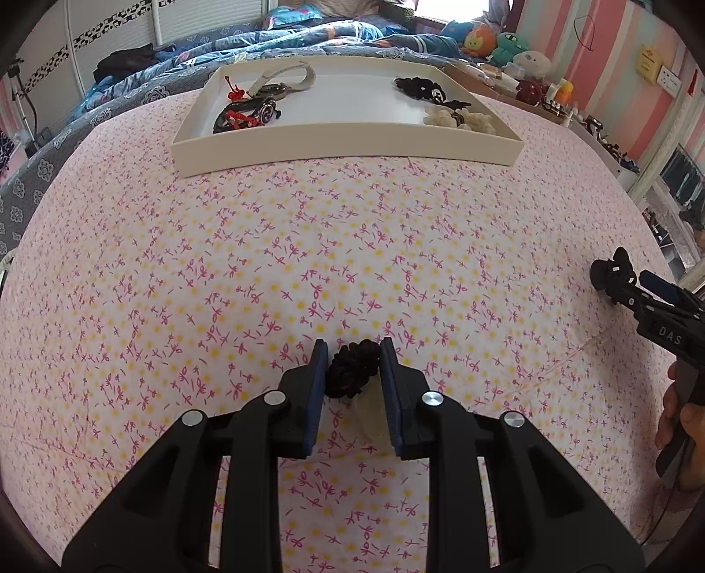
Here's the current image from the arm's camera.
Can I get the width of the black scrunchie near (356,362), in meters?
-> 0.018 meters
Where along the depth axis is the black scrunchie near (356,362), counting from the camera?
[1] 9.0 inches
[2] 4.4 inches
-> [2] 4.4 inches
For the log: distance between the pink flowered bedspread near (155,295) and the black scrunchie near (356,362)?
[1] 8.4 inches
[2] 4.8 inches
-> [2] 4.8 inches
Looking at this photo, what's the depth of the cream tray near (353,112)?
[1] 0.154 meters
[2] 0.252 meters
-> [2] 0.252 meters
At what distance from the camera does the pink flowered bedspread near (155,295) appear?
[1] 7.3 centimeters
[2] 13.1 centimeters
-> [2] 13.1 centimeters
